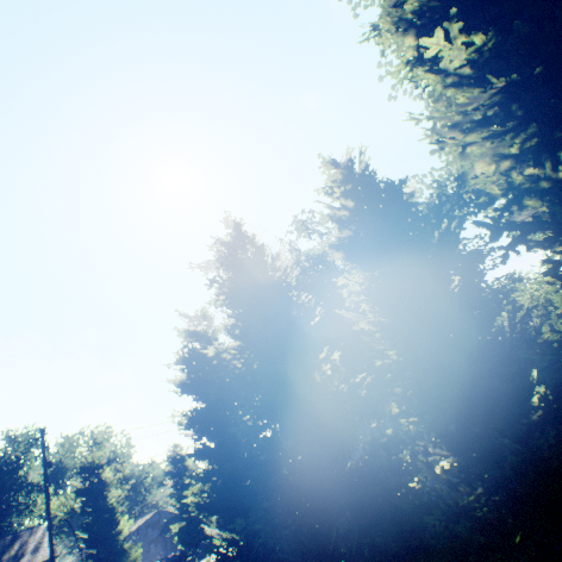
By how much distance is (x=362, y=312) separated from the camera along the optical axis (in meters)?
32.4

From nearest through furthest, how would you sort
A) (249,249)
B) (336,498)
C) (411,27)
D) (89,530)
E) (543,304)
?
1. (411,27)
2. (336,498)
3. (249,249)
4. (89,530)
5. (543,304)

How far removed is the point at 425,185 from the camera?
70.3 ft

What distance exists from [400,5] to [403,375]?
9801 mm

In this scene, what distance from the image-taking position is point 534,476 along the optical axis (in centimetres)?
653

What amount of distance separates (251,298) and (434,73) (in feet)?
29.5

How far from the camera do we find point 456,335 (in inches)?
370

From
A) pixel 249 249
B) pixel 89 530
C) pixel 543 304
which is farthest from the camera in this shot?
pixel 543 304

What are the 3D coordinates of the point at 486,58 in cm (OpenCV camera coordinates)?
(419, -453, 759)

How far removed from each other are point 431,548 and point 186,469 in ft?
197

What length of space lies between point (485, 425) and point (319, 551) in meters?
5.08

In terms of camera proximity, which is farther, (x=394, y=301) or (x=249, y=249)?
(x=249, y=249)

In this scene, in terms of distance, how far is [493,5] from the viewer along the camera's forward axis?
26.7ft

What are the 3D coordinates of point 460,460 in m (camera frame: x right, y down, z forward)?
(4.57, 4.57, 9.59)

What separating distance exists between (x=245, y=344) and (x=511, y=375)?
8460 millimetres

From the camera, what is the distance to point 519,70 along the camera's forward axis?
7662 millimetres

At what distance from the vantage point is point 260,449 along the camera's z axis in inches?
486

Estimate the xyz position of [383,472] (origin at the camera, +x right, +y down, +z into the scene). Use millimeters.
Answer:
(2725, 5041, 10003)

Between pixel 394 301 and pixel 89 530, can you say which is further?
pixel 89 530

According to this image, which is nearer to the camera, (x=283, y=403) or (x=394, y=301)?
(x=394, y=301)

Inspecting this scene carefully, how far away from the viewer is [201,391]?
15.8m

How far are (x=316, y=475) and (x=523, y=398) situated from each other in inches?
234

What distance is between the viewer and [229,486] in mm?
13703
